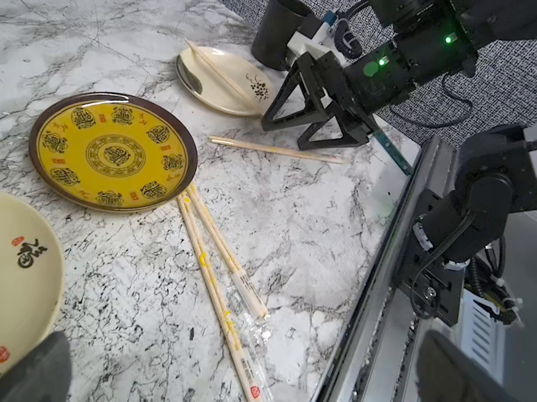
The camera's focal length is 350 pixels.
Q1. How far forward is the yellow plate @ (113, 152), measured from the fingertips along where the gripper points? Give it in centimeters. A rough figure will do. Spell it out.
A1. Twenty-three centimetres.

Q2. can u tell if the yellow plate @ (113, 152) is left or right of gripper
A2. Left.

